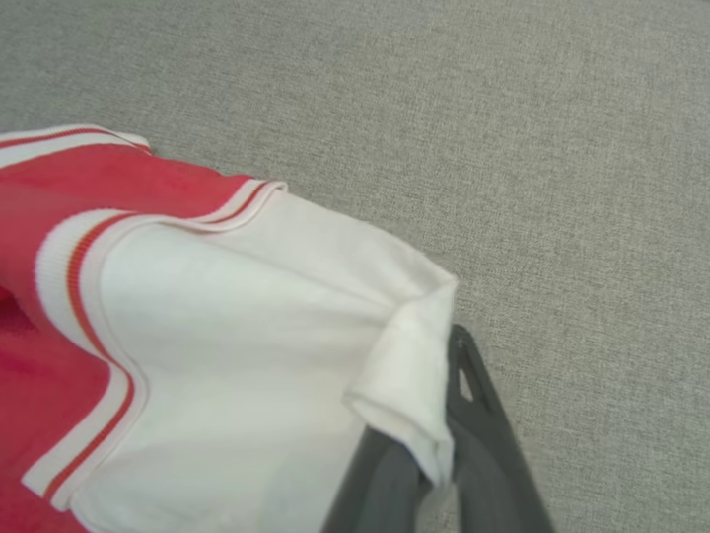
pixel x=651, y=103 camera distance (cm) = 23.1
pixel x=691, y=376 depth (cm) = 18.0
pixel x=103, y=21 distance from lens (cm) = 25.2
